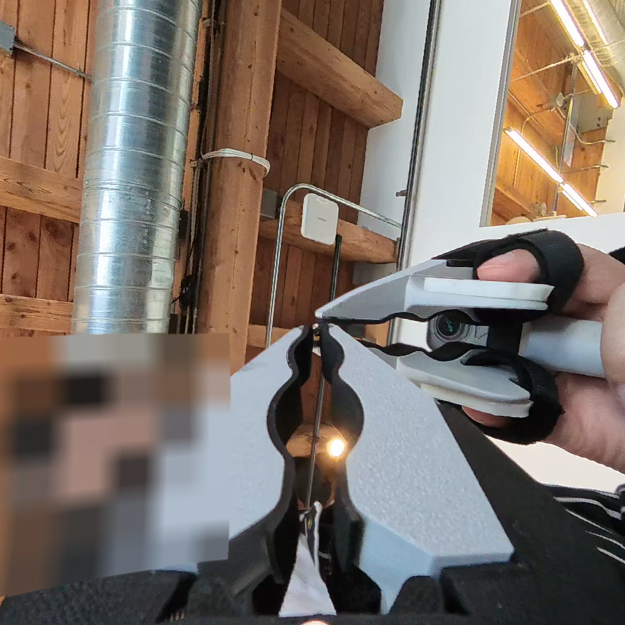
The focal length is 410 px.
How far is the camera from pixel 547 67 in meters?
4.263

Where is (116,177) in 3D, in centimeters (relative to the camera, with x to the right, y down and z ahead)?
(-70.8, -47.3, 160.0)

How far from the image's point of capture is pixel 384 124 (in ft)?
10.748

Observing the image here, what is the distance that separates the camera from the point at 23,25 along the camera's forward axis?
197.9cm

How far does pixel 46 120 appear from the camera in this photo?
6.666ft

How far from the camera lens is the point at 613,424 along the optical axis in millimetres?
160

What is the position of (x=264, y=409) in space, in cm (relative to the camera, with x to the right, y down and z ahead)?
(-1.1, 2.3, 9.2)

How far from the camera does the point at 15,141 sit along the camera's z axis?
1.951 meters

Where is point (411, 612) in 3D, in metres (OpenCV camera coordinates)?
(0.014, 0.042, 0.051)

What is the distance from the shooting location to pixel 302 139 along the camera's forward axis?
9.780 ft

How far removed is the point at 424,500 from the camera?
0.225 ft

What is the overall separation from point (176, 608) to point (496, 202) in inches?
185.95

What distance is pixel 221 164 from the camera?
2.038 meters
